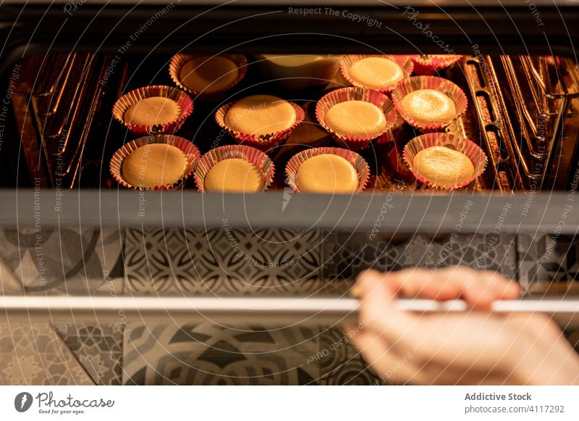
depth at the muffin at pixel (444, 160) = 61 centimetres
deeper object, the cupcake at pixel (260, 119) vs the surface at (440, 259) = The cupcake at pixel (260, 119)
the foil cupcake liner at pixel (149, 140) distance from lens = 62 centimetres
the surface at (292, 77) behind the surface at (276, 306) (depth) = 18 centimetres
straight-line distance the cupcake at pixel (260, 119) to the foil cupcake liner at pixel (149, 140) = 9 centimetres
